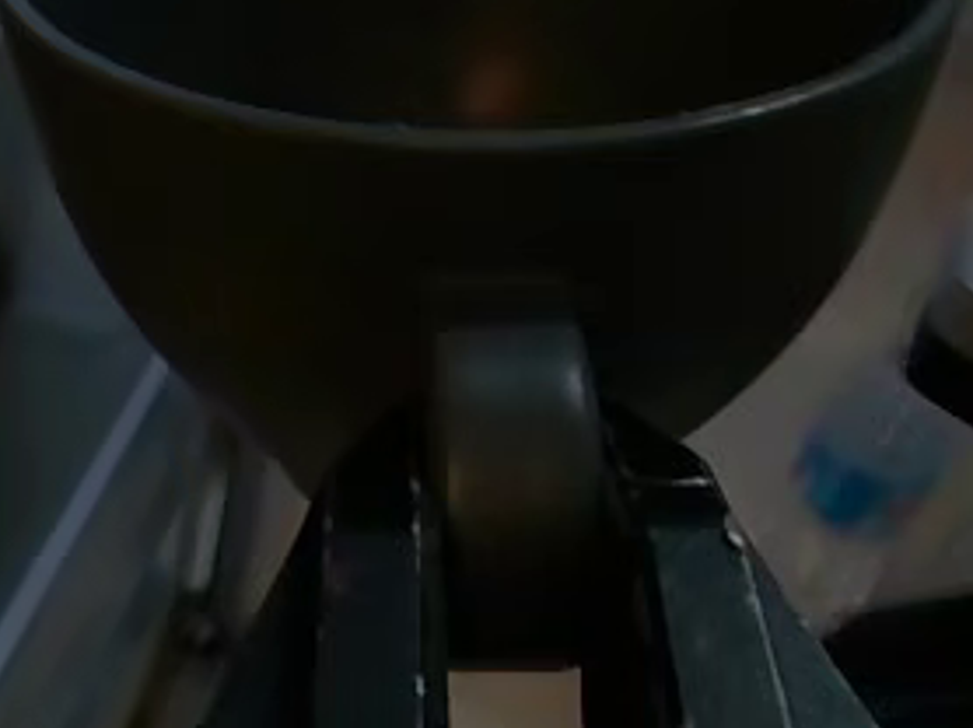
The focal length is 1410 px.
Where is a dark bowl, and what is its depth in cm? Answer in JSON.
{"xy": [372, 68], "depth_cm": 19.3}
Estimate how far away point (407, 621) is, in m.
0.079
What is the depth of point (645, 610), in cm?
8.0
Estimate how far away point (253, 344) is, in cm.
12.2
